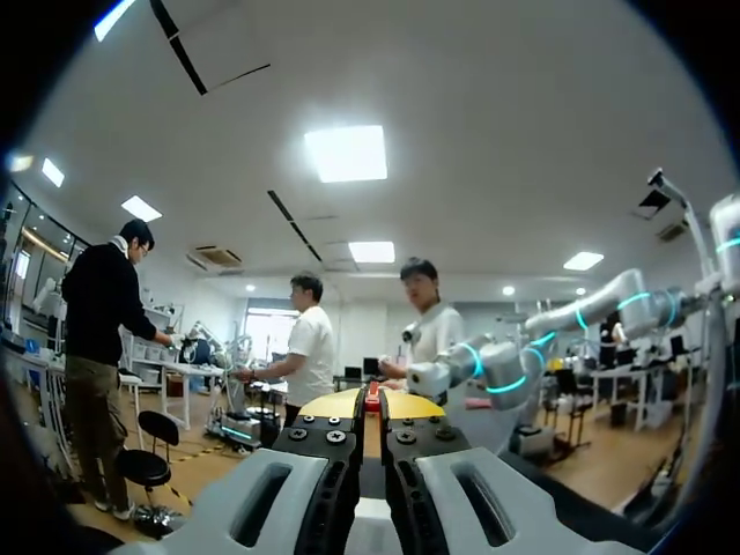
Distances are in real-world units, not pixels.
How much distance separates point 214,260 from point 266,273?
104.2 cm

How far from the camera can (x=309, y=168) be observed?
191.0 centimetres

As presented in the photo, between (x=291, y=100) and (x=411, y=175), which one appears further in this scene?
(x=411, y=175)

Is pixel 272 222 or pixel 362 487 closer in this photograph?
pixel 362 487

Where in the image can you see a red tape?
(372, 392)

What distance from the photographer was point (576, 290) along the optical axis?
4.363 m

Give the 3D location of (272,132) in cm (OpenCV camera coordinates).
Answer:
(-78.6, -116.5, 147.6)

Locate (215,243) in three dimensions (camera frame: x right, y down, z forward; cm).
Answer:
(-244.1, -64.4, 312.9)

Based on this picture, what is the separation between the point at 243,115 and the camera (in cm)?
126.0

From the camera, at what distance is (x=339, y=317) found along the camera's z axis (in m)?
5.527

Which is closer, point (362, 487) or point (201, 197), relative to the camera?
point (362, 487)

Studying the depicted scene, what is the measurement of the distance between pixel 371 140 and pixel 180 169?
1.880m

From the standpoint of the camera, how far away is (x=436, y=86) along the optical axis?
3.724 feet

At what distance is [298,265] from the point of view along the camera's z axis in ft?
13.119

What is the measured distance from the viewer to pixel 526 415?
188.2 centimetres

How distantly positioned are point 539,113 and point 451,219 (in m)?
1.600

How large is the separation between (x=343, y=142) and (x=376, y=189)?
0.679m

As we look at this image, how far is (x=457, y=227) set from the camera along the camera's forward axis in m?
2.774
